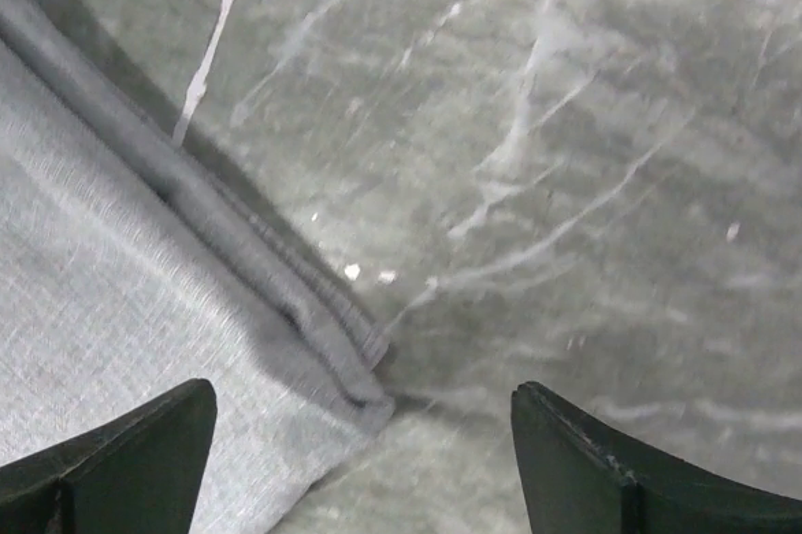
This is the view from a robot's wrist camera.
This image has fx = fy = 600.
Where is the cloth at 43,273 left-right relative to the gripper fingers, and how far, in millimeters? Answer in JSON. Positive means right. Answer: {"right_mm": -118}
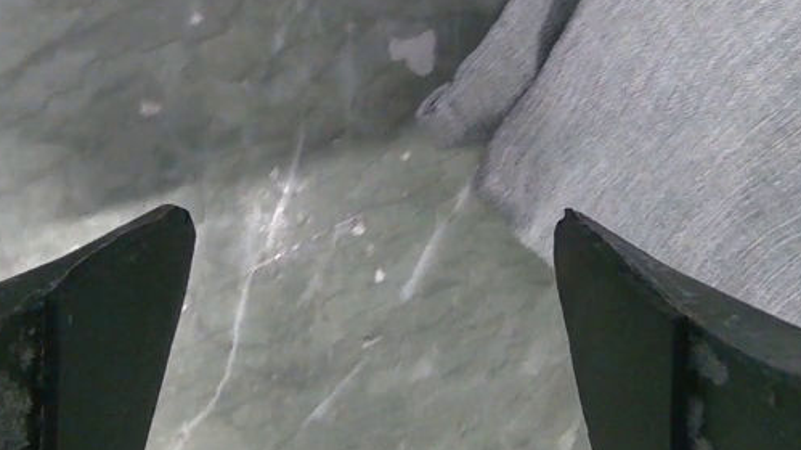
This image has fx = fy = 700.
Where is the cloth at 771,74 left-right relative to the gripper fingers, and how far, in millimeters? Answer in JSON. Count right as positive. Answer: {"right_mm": 101}
